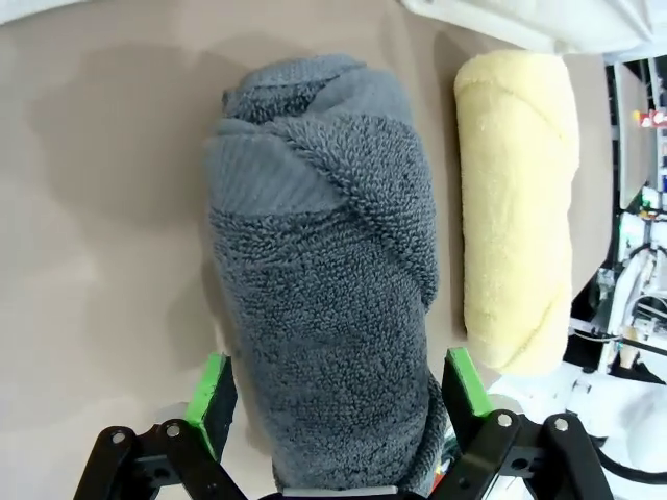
Depth estimate for the spot at <525, 123>, please. Round it. Its depth is about 7 inches.
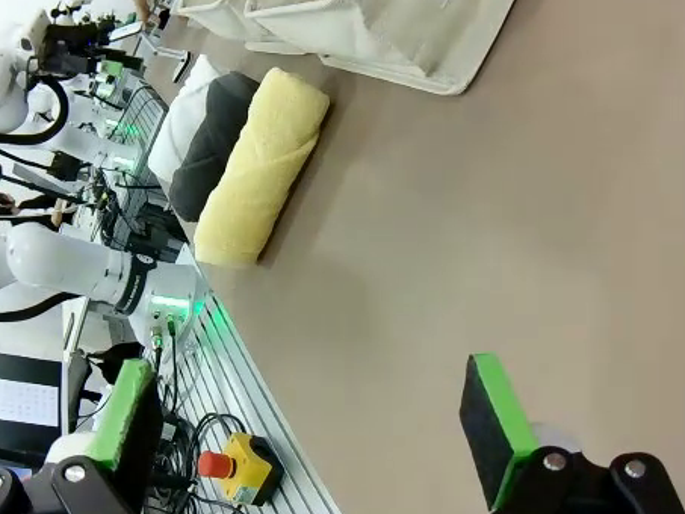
Depth estimate for the spot at <253, 466>, please. Round it. Its depth is about 28 inches.
